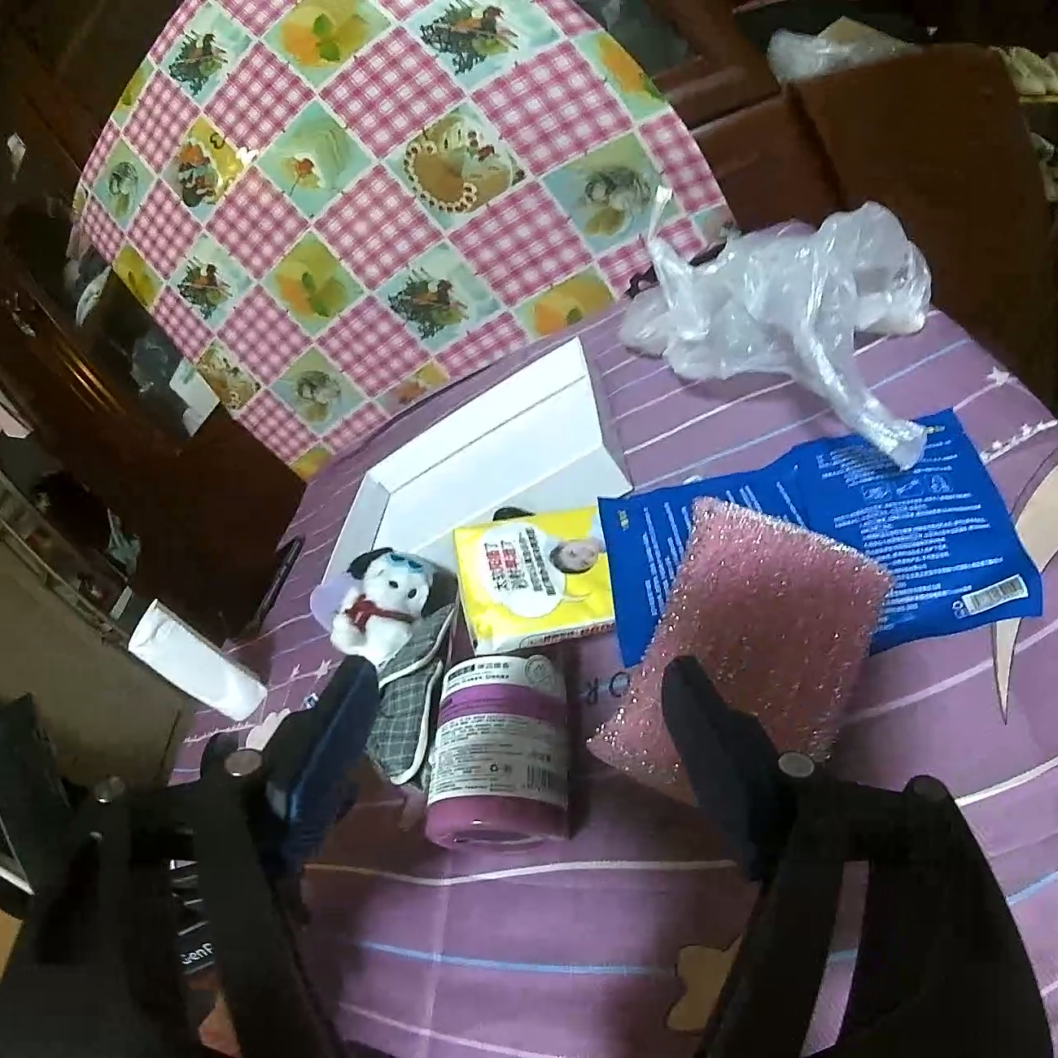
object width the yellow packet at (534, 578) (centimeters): 6.5
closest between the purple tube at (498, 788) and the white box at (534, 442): purple tube
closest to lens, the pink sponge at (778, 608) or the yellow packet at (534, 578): pink sponge
